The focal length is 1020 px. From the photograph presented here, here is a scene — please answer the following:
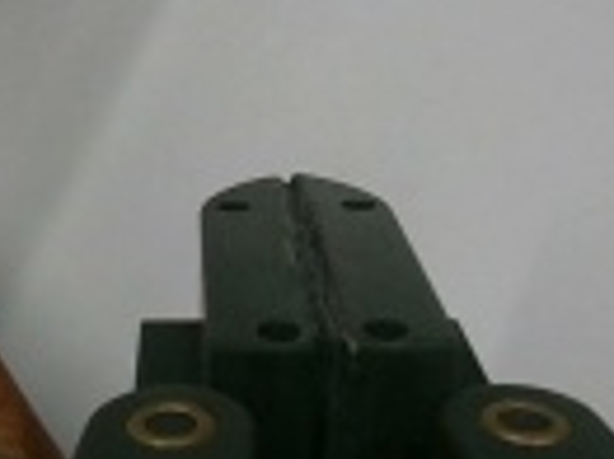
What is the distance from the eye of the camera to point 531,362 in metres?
0.178

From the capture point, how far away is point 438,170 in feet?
0.624

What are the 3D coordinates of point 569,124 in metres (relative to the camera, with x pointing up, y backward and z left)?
(0.019, -0.194, -0.048)

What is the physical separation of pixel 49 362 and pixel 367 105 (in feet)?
0.248

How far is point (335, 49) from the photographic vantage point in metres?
0.199

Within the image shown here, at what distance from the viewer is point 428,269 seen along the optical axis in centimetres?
18.3

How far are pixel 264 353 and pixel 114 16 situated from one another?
13.4 centimetres

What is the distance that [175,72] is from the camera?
0.644 feet

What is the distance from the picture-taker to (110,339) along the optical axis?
17.7cm

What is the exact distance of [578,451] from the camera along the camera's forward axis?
74mm

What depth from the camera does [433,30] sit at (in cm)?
20.1

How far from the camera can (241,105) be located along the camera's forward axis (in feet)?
0.637

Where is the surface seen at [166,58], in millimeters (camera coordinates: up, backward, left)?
(33, -197, 28)

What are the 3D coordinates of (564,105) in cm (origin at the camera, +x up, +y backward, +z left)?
(2.3, -19.6, -4.7)
